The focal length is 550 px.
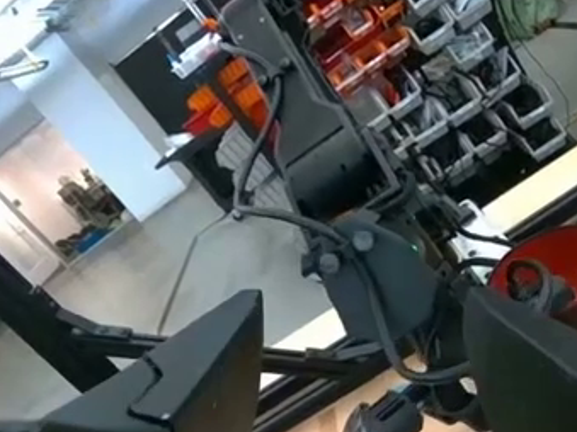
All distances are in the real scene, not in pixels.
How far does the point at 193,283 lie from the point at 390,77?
2522mm

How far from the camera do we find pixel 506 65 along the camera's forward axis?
202.6 centimetres

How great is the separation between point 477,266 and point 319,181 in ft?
0.832

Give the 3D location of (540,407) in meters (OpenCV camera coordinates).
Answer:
(0.035, 0.027, 0.076)

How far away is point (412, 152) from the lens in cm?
212.4

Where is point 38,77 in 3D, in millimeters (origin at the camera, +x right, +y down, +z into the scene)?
(-2237, -1244, 4984)

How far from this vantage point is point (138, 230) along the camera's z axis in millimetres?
5536

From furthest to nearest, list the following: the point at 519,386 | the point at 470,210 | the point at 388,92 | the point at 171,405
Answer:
1. the point at 388,92
2. the point at 470,210
3. the point at 519,386
4. the point at 171,405

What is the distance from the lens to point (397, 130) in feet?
6.923

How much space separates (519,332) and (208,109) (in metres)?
2.697

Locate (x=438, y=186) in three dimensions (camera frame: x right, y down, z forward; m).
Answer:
(0.592, -0.117, 2.146)

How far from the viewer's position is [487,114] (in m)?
2.087

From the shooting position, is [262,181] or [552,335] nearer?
[552,335]

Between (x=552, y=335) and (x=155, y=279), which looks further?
(x=155, y=279)

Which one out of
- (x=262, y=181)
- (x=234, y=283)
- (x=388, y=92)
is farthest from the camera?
(x=234, y=283)

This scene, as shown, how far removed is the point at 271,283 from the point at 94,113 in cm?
291.4

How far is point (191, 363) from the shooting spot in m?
0.072

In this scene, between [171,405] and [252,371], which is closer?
[171,405]

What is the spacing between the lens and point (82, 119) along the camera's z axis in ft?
16.920

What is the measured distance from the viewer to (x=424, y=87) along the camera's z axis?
208.8cm

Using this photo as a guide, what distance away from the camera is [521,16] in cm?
344.4

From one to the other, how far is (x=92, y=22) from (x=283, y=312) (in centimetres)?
340.2

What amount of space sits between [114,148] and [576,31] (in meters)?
3.959
